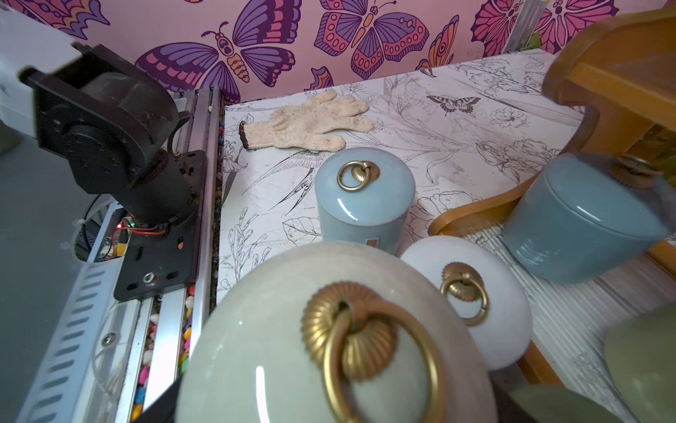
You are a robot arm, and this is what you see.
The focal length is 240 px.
The gripper tips — how far from the white canister at <458, 266>? Roughly is fine.
=> 4 inches
The gripper tips — how far from the cream glove? Roughly is fine.
=> 13 inches
The gripper tips — how far from the blue canister at <364, 182>? Roughly is fine.
=> 4 inches
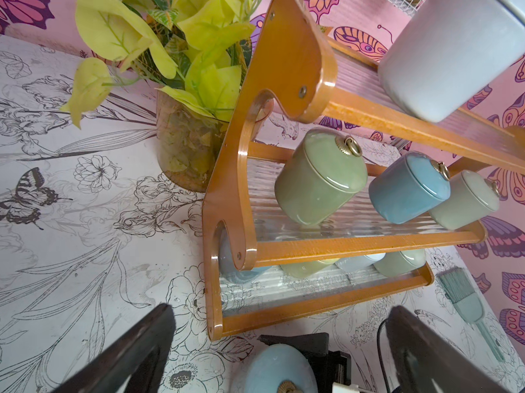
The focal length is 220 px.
The gripper tips — how far from the white canister at <473, 202>? Roughly is fine.
=> 15 inches
The gripper tips — how far from the pale blue canister at <409, 189>? Roughly is fine.
=> 10 inches
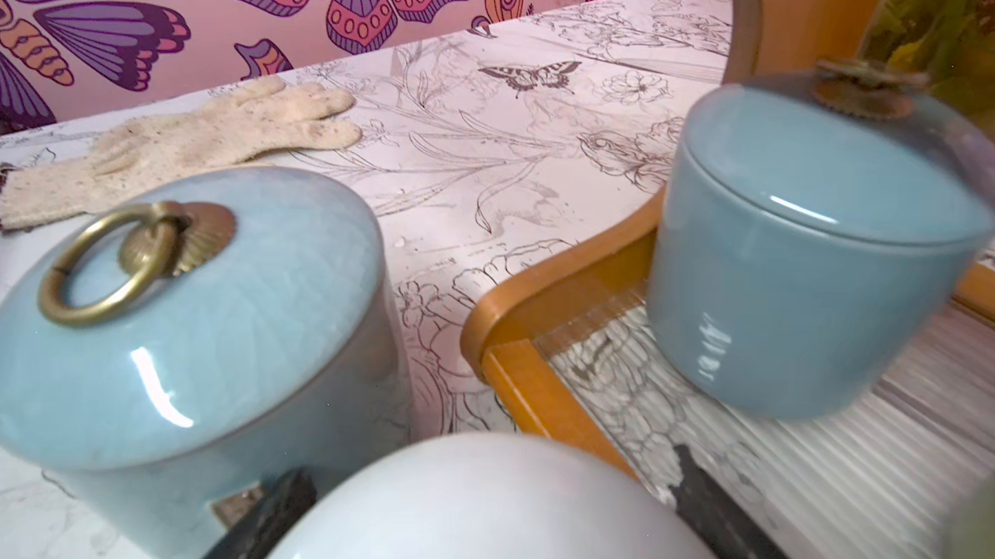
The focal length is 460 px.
The gripper tips — how far from the cream glove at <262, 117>? Roughly is fine.
=> 13 inches
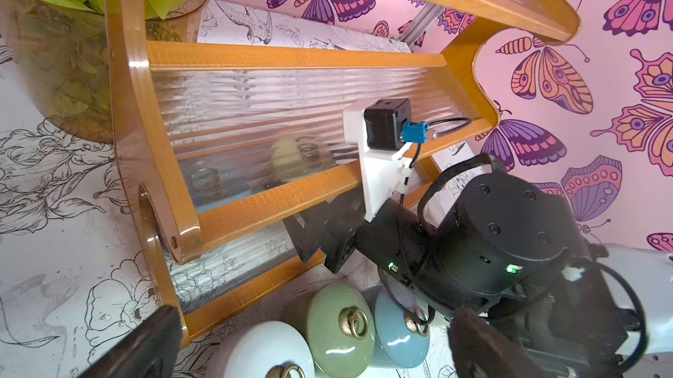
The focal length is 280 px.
The gripper tips — how far from the white canister at <260, 375>? Roughly is fine.
=> 6 inches
